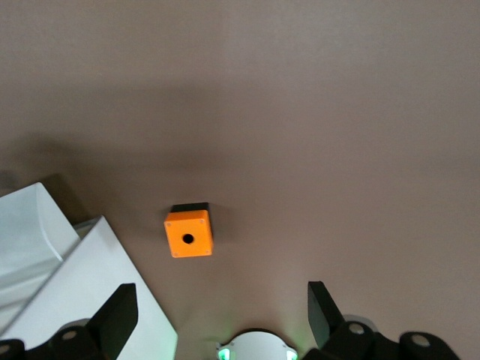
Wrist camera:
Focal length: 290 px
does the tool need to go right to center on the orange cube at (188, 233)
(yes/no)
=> No.
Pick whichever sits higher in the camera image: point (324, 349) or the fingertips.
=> The fingertips.
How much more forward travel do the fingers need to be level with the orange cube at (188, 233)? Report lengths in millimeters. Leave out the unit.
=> 361
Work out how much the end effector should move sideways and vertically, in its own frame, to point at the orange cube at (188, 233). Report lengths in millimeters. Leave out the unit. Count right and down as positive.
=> -83, 78
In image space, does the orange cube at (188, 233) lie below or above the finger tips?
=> Above.
